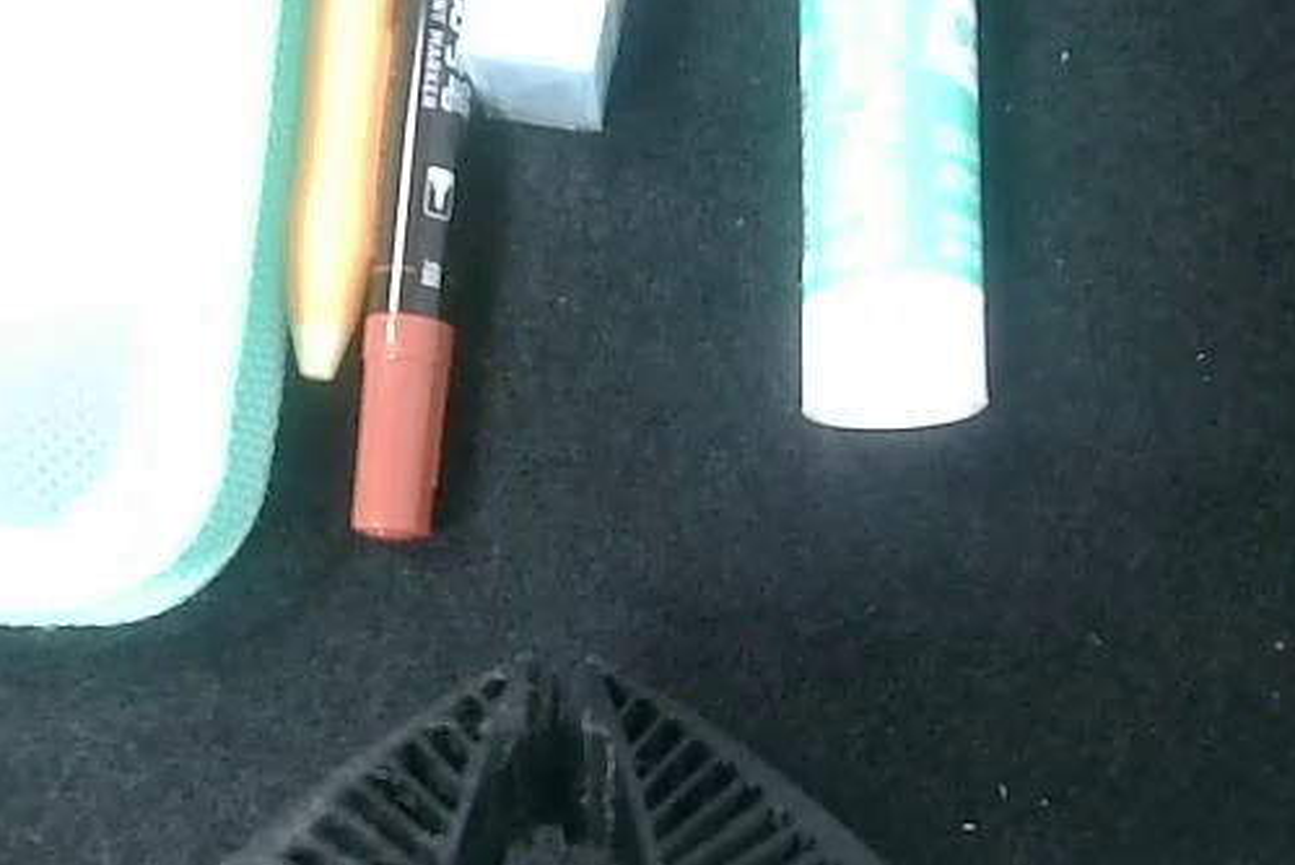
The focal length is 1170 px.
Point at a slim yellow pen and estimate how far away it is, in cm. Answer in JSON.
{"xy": [338, 164], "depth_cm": 14.4}
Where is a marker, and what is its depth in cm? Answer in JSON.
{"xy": [403, 398], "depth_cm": 14.6}
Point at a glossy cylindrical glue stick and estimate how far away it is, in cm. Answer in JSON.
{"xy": [891, 193], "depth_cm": 13.3}
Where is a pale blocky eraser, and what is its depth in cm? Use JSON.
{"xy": [543, 22], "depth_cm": 14.3}
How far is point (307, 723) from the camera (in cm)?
15.5
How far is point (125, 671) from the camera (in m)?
0.157
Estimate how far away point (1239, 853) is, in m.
0.149
